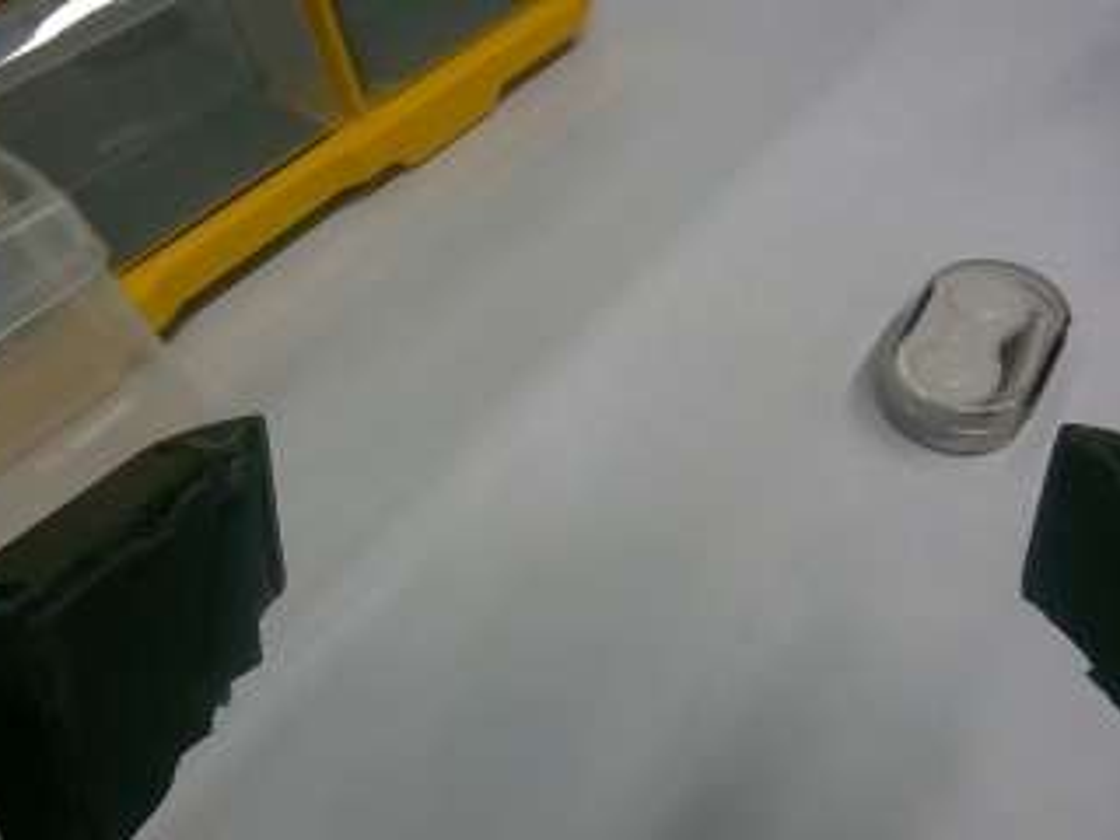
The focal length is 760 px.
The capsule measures 4.2 cm across.
